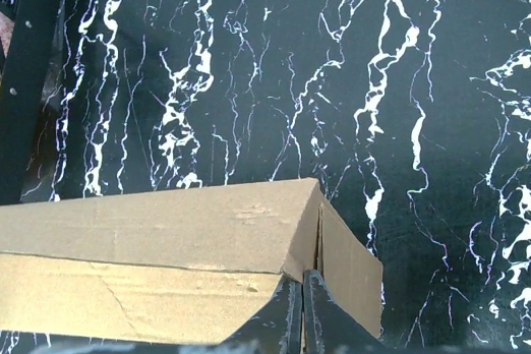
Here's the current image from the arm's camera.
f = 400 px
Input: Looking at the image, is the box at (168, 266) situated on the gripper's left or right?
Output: Left.
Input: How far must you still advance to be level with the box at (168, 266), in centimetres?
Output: Close to 1.2 cm.
